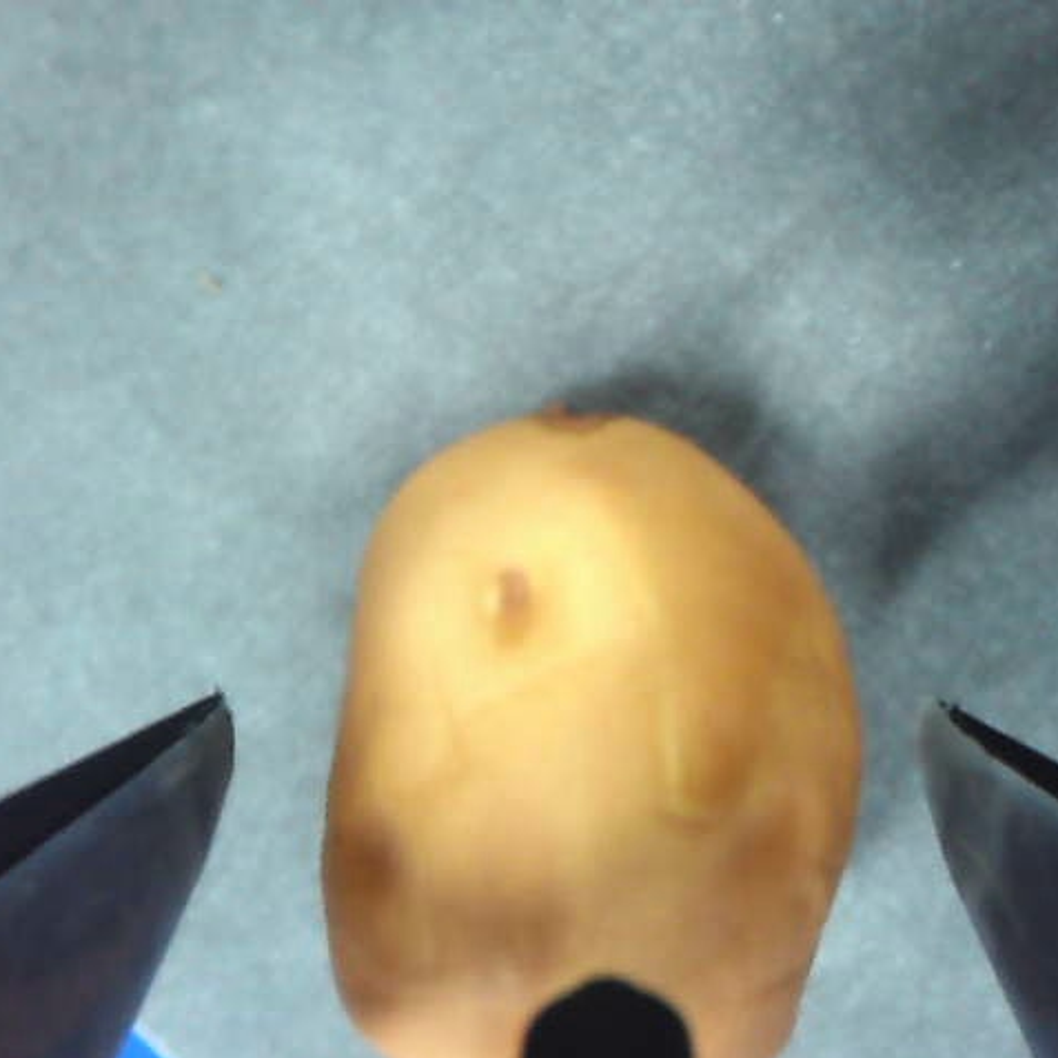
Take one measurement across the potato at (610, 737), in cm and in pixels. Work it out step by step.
True span ≈ 6.0 cm
Endpoints: (338, 737), (859, 737)
Span in pixels = 859 − 338 = 521 px
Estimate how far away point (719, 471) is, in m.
0.117
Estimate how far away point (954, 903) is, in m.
0.163
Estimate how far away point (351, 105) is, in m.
0.137
